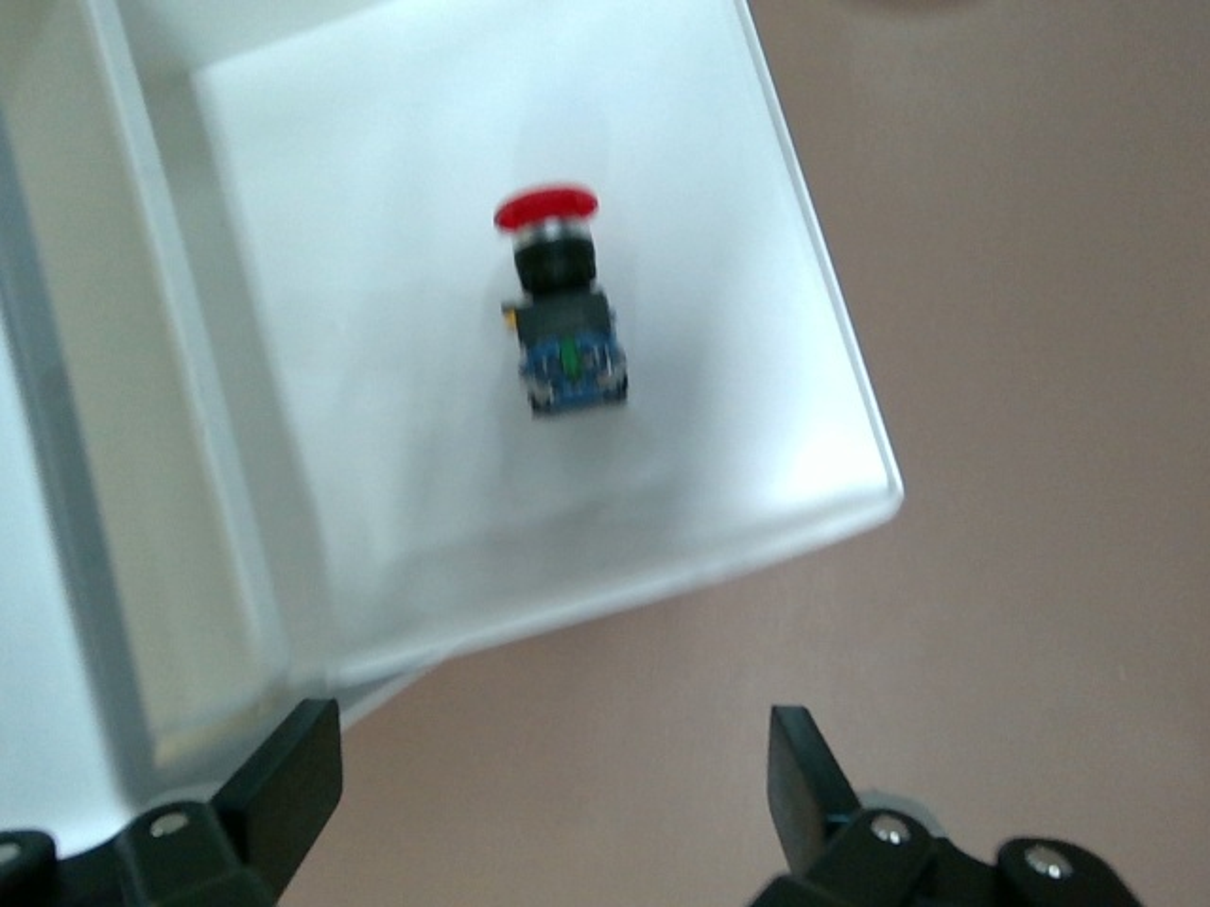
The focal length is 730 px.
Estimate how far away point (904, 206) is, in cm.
40.4
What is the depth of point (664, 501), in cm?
27.2
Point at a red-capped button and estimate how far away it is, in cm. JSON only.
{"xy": [543, 203], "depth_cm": 25.8}
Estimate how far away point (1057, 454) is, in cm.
38.7
